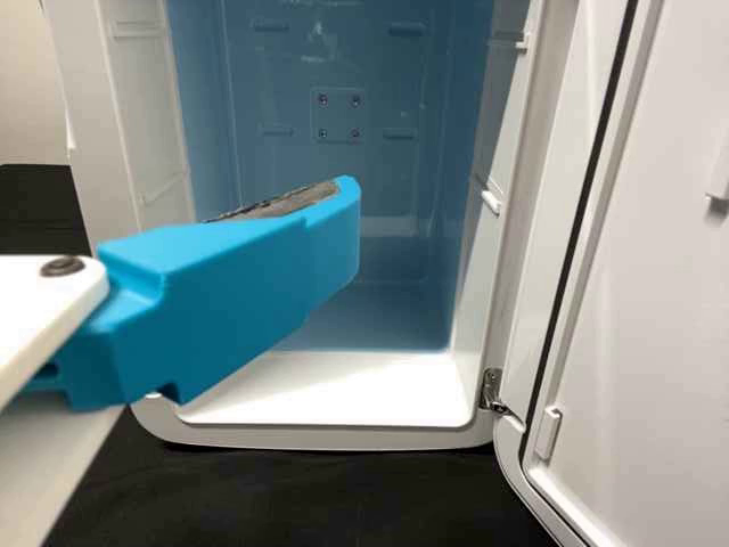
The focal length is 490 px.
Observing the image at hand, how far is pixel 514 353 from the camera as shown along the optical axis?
12.25 inches

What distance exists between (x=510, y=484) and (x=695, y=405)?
0.16m

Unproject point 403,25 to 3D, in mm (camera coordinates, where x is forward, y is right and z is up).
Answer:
(422, 37, 210)

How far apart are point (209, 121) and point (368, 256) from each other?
209mm

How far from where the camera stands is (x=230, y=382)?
396mm

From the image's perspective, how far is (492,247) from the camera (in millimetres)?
312

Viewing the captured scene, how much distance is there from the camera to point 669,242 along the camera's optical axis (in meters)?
0.21

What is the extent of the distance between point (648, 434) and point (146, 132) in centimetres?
31.0

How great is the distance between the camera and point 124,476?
350 mm

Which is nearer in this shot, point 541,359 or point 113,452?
point 541,359

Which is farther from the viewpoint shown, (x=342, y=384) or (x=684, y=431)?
(x=342, y=384)

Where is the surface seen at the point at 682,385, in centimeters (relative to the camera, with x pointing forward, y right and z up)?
(21.9, 14.1, -4.9)

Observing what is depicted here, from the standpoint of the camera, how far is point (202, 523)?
0.32 meters

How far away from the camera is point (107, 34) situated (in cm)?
24.4

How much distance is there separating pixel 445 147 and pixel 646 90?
0.25 meters

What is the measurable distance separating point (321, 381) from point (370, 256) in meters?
0.17

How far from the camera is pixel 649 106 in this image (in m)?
0.21

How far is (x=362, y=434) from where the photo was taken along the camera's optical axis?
363 millimetres

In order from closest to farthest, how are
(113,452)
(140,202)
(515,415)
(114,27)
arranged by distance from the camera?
(114,27)
(140,202)
(515,415)
(113,452)

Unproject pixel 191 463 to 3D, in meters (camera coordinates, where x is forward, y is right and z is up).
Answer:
(0.361, -0.121, -0.136)

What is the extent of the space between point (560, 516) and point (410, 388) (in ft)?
0.44

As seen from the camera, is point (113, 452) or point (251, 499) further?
point (113, 452)

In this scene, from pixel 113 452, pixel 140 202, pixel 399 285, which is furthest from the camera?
pixel 399 285
